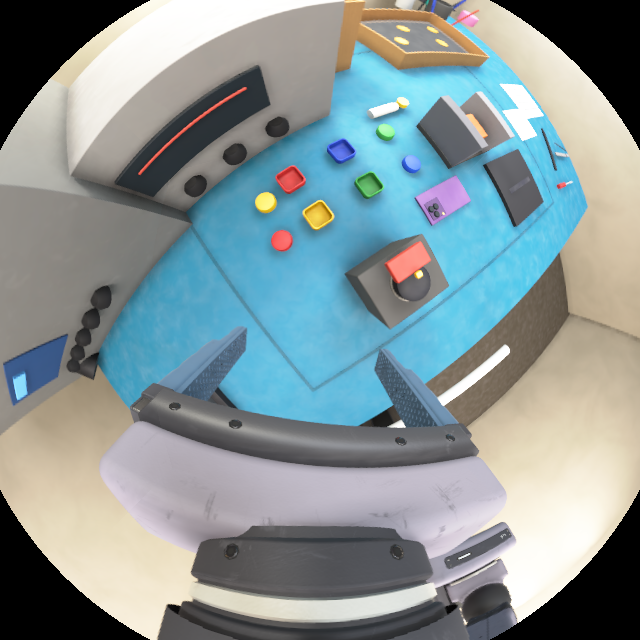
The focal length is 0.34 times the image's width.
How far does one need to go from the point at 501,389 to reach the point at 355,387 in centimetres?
184.5

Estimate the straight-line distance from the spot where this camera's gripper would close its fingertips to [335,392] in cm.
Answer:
34.7

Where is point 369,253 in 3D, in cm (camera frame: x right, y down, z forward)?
(10.5, -14.1, 43.9)

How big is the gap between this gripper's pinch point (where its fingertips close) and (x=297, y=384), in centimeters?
33.0

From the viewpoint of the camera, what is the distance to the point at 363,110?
1.143 feet

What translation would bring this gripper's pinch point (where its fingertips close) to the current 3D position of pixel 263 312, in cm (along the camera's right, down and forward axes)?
(-11.6, -4.5, 25.7)

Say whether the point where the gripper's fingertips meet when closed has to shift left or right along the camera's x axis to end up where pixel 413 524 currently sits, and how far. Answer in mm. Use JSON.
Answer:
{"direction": "right", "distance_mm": 30}

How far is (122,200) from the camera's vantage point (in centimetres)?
19.1

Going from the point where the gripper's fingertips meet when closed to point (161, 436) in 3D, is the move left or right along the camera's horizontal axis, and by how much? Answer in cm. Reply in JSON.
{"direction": "left", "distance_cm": 4.0}

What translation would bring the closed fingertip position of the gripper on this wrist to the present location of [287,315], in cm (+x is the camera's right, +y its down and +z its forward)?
(-6.3, -3.8, 26.0)

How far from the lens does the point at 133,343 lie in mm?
472

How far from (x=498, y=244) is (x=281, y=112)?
61.3 cm

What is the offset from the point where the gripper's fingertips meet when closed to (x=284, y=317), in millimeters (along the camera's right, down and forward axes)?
(-70, -34, 261)

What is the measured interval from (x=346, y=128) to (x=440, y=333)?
0.55m

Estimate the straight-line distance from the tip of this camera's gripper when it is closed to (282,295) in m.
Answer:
0.27

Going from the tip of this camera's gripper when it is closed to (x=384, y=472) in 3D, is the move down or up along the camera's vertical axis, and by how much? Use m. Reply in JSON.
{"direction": "down", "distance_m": 0.017}

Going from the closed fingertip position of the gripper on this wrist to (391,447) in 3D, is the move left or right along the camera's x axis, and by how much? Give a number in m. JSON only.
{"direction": "right", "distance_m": 0.032}

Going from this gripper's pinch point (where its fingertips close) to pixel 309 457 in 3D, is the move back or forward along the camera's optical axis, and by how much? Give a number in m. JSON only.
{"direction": "back", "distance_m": 0.150}

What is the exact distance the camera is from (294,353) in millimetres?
488

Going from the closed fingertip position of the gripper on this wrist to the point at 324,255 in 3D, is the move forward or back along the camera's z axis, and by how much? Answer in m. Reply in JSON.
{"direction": "forward", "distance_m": 0.232}
